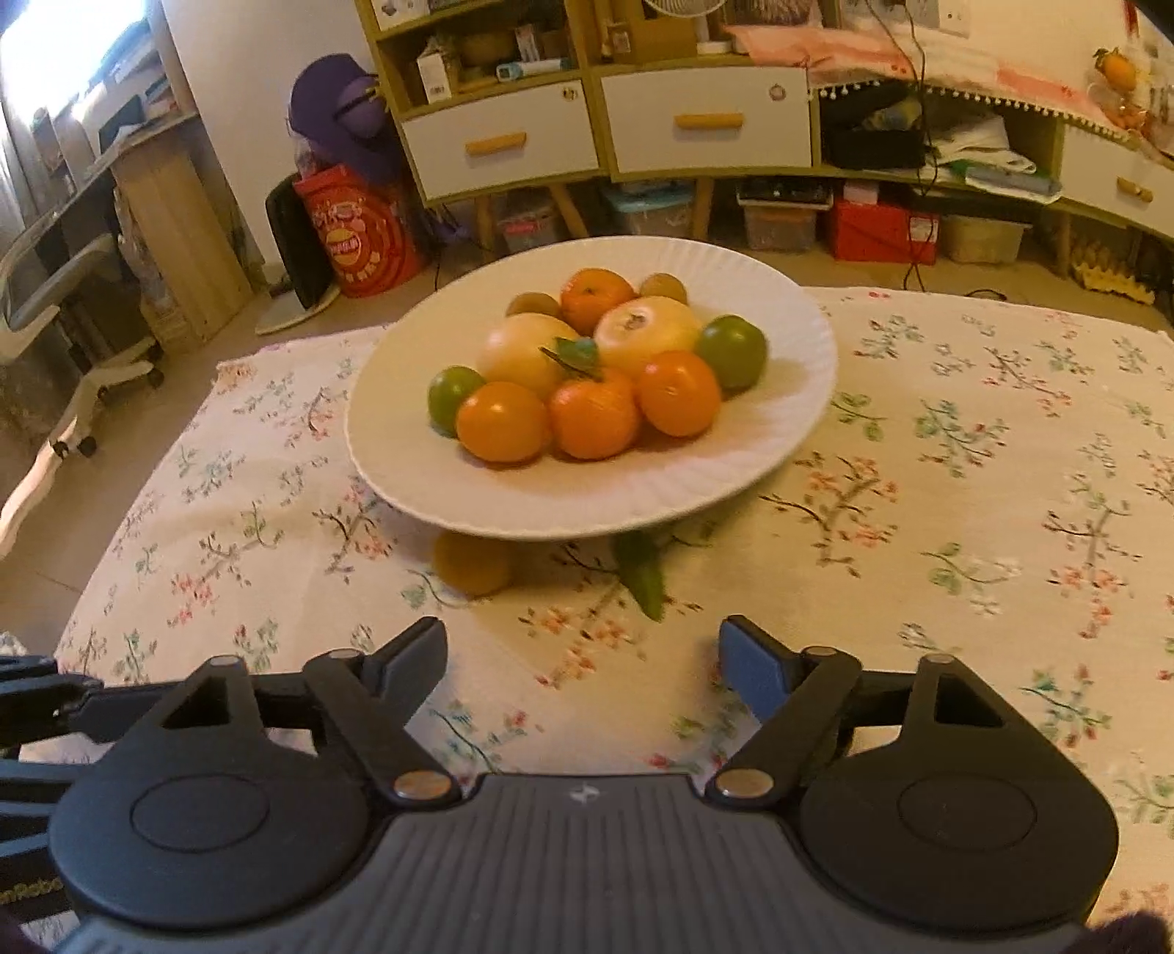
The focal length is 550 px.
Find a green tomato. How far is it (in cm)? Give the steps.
Pixel: (454, 382)
Edge pixels: (433, 426), (467, 367)
Span in pixels = sqrt((467 - 433)^2 + (426 - 367)^2) = 68 px
True span ≈ 2.8 cm
Distance = focal length * true span / span in pixels = 550 * 2.8 / 68 = 22.6 cm
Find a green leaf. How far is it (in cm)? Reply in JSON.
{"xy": [637, 558], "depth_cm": 19.2}
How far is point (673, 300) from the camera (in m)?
0.23
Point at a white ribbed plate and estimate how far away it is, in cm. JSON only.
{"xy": [422, 472], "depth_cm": 19.8}
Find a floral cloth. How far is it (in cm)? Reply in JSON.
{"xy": [976, 501], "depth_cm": 17.4}
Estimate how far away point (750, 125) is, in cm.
75.7
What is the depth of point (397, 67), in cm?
77.1
